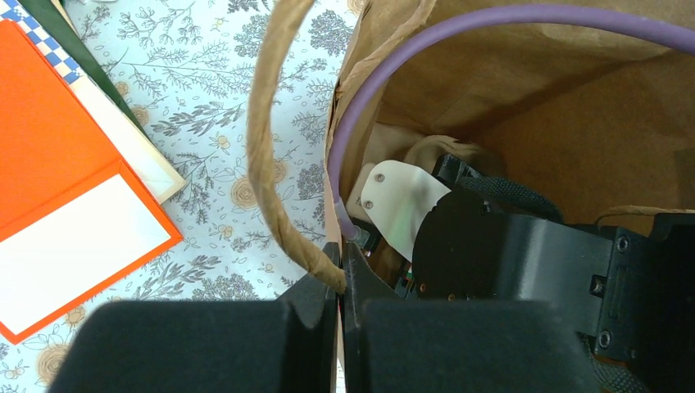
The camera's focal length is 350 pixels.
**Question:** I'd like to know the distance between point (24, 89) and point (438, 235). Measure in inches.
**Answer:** 16.7 inches.

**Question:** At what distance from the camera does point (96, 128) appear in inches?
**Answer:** 14.6 inches.

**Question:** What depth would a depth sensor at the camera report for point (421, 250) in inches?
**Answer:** 6.6 inches.

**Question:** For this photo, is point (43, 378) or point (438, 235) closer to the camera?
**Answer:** Point (438, 235).

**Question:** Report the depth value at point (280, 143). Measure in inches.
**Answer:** 17.1 inches.

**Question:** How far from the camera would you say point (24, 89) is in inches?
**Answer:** 13.6 inches.

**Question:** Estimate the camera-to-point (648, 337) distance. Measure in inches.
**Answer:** 5.4 inches.

